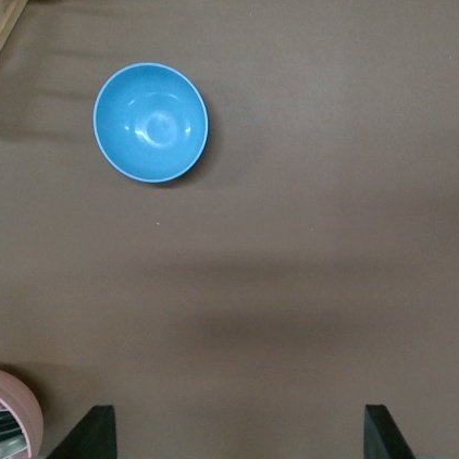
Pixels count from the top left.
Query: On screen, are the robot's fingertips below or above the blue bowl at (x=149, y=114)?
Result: below
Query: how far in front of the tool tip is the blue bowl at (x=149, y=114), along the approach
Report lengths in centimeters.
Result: 37.4
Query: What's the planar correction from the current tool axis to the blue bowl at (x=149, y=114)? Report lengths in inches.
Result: 5.4 to the left and 8.0 up
